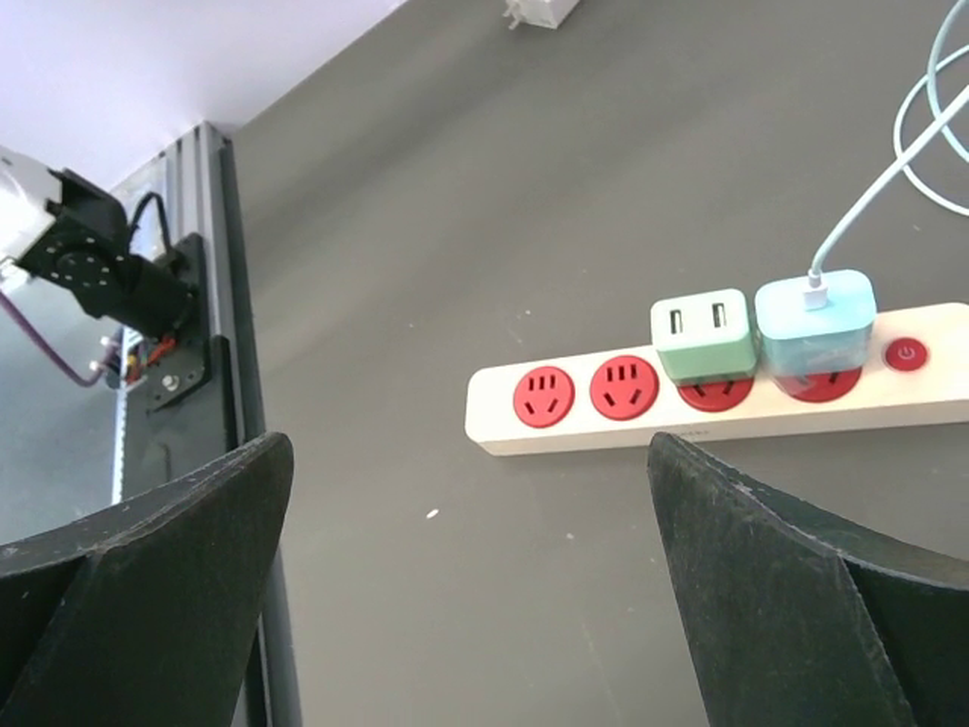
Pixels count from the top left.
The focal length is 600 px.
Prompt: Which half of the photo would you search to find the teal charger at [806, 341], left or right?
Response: right

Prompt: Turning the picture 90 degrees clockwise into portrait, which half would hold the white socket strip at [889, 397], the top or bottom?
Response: bottom

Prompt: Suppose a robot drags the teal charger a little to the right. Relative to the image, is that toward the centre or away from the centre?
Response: away from the centre

